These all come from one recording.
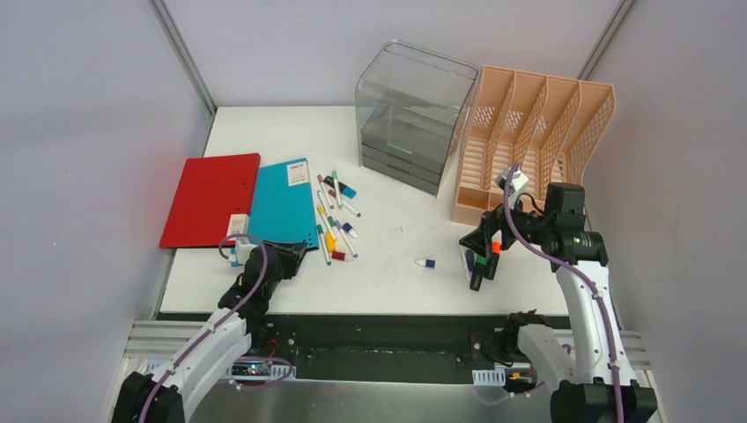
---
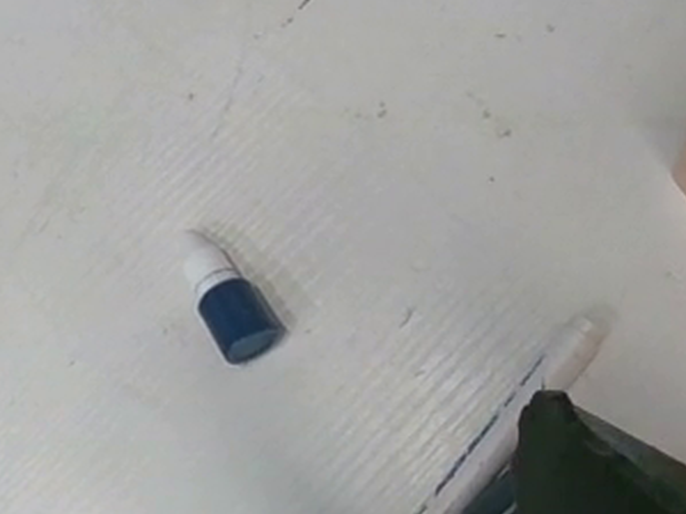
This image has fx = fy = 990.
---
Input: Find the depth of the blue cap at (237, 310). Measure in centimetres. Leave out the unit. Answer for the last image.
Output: 32.7
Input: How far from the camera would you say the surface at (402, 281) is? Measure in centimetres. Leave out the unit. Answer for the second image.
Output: 34.1
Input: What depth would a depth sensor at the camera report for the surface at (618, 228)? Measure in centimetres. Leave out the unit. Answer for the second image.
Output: 33.2
